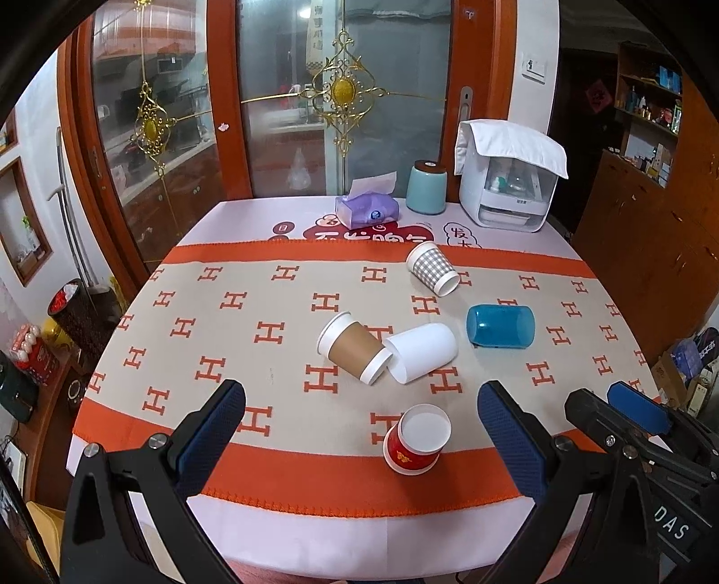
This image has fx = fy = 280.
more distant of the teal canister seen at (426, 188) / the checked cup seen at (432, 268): The teal canister.
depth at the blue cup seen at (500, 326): 377 mm.
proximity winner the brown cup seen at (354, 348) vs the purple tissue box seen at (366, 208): The brown cup.
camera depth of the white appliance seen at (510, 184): 598 mm.
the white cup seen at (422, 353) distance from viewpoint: 342 mm.
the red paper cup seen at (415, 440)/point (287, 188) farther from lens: Point (287, 188).
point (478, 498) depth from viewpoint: 244 mm.
